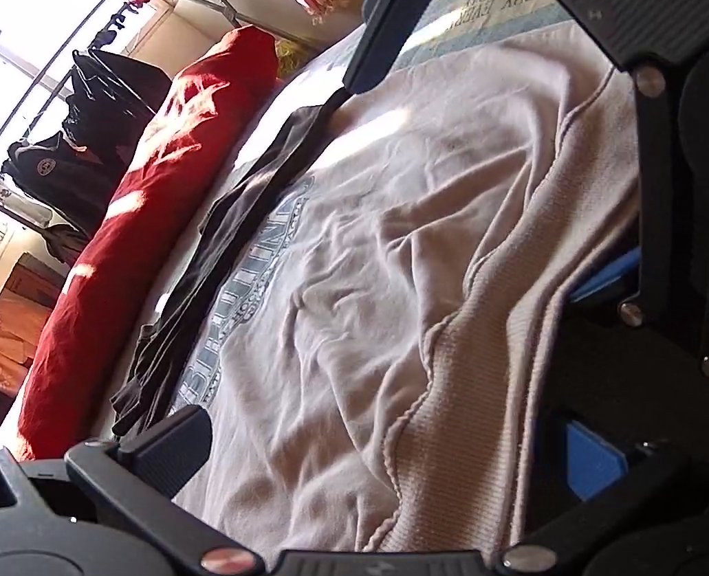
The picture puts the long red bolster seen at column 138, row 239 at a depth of 83 cm.
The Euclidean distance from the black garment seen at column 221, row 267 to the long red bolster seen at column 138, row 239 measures 46 cm.
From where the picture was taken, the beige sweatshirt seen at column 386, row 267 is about 26 cm away.
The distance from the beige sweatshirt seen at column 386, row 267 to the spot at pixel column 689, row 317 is 16 cm.
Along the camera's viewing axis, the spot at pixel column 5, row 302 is 161 cm out.
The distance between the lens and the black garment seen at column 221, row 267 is 45 cm.
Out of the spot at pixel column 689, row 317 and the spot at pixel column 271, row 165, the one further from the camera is the spot at pixel column 271, row 165.
